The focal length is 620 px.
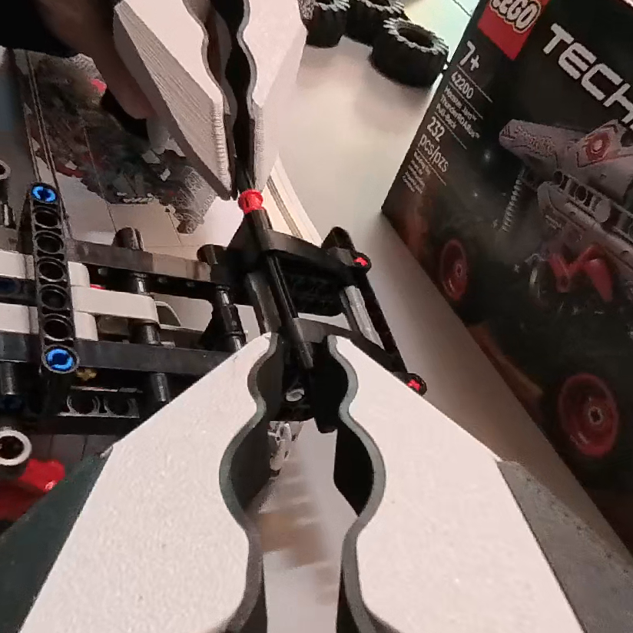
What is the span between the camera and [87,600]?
68mm

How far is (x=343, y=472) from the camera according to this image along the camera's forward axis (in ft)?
0.350

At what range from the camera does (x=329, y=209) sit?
1.134 feet

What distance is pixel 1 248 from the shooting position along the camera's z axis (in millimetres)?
145

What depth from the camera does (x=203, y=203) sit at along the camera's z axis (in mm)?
311

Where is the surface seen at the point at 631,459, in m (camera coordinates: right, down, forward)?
(0.121, 0.057, 0.237)

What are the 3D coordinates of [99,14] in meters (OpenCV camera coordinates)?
(-0.080, -0.107, 0.240)

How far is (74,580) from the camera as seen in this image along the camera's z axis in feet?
0.231

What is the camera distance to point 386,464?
9.1cm

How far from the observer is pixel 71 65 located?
13.25 inches

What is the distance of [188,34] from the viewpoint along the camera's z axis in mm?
197
